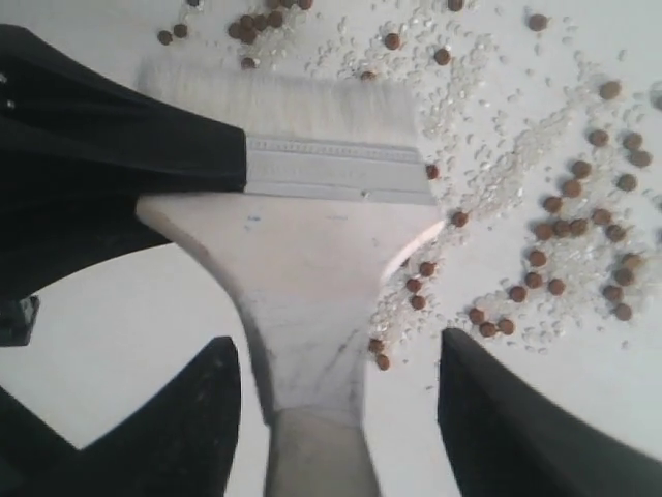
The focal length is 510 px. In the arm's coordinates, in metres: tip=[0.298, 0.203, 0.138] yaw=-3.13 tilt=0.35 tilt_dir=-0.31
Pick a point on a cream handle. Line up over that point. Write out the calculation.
Cream handle: pixel (310, 269)
Going straight down, the gripper lands at: (335, 372)
Error right in the picture ≈ -0.011 m
Error up in the picture ≈ 0.020 m
Picture right, in the arm's axes = (cos(yaw), sin(yaw)) = (cos(-3.13), sin(-3.13)) = (-1.000, -0.012)
Picture up, in the arm's axes = (-sin(yaw), cos(yaw)) = (0.012, -1.000)
Move = error right × picture right + error up × picture up = -0.011 × (-1.000, -0.012) + 0.020 × (0.012, -1.000) = (0.011, -0.020) m
Goal = tip + move = (0.298, 0.203) + (0.011, -0.020) = (0.309, 0.183) m
Length of the move = √(0.011² + (-0.020)²) = 0.023 m
Already lined up (within 0.02 m)? 0.023 ≥ 0.02, so no
